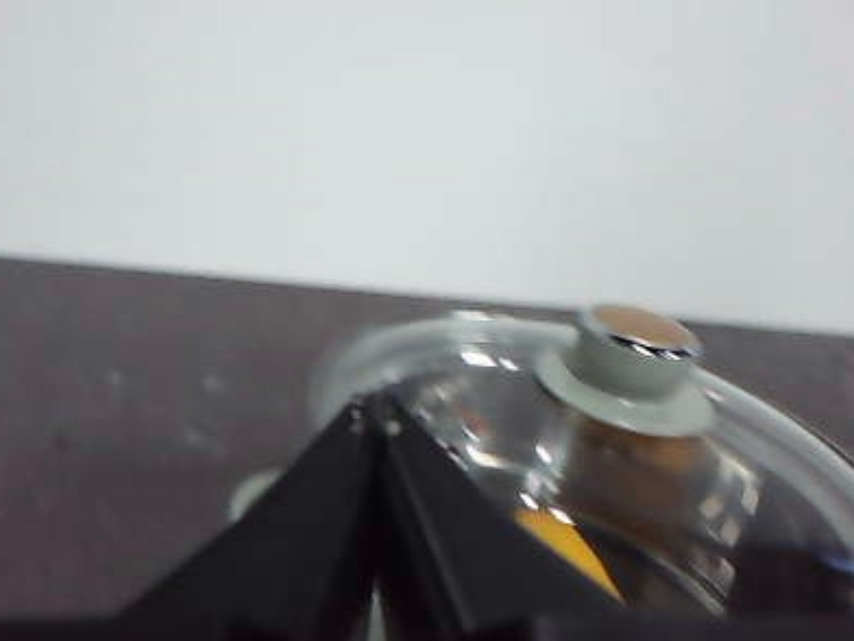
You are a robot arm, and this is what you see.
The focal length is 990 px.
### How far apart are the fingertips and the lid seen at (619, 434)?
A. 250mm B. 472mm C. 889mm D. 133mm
A

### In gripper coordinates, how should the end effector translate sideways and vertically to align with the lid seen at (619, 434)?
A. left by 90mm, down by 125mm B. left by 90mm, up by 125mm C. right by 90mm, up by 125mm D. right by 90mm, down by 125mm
D

